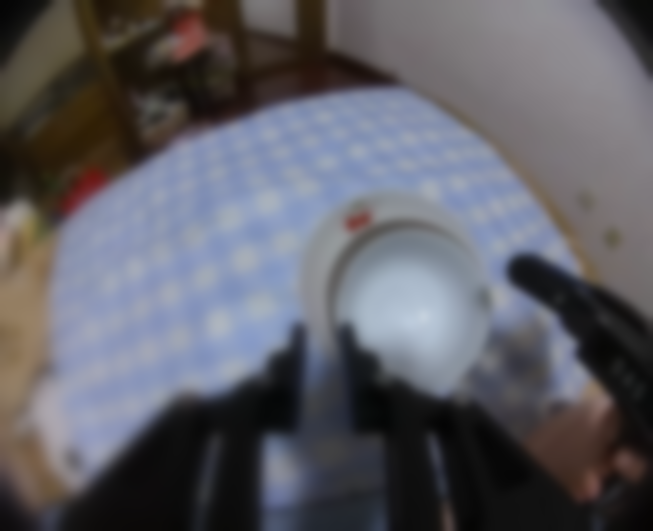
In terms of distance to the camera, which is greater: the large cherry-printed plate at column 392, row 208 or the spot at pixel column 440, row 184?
The spot at pixel column 440, row 184
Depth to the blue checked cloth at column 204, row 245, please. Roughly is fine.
274mm
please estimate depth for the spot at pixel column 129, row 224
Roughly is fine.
308mm
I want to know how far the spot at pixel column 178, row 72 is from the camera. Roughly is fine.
951mm
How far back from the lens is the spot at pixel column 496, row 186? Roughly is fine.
319mm
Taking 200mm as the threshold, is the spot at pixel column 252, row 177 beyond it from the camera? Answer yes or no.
Yes
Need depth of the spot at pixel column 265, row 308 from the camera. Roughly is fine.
246mm
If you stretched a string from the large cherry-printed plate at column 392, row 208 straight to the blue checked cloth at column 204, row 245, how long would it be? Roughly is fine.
216mm
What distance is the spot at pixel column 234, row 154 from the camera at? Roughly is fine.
353mm
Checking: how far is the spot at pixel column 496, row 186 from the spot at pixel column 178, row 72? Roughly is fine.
1629mm
